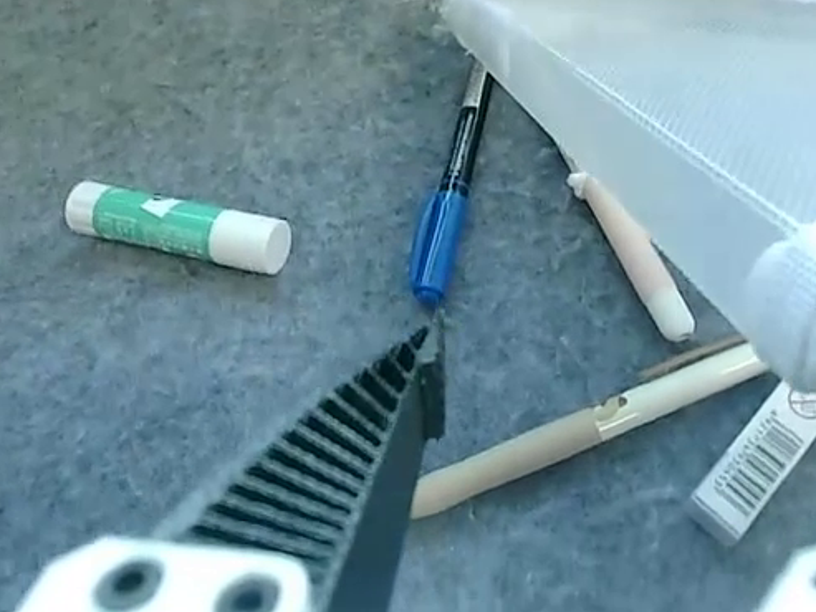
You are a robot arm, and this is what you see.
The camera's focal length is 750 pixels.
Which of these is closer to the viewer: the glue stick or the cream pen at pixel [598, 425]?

the cream pen

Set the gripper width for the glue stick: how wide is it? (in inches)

0.8 inches

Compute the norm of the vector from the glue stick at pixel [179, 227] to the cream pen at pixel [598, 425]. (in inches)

6.4 inches

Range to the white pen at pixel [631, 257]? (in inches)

10.1 inches

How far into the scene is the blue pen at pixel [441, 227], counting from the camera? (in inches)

10.5 inches

